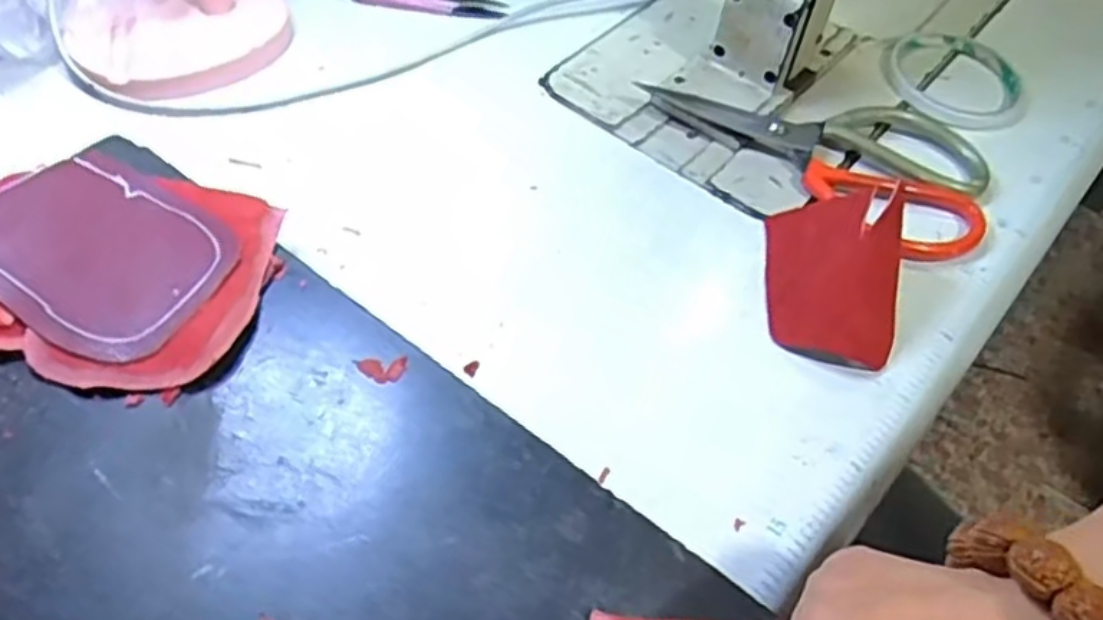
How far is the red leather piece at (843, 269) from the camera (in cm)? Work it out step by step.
Edges: (863, 189), (863, 370)
True size ≈ 8.9 cm
Size in the image = 370 - 189 = 181 px
Focal length ≈ 870 px
Depth = focal length * true size / size in the image = 870 * 8.9 / 181 = 42.8 cm
